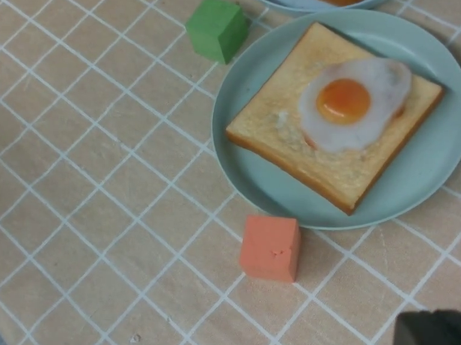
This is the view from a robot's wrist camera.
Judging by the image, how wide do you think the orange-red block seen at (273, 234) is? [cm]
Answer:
About 3.8 cm.
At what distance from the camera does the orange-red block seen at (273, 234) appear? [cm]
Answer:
About 36.4 cm.
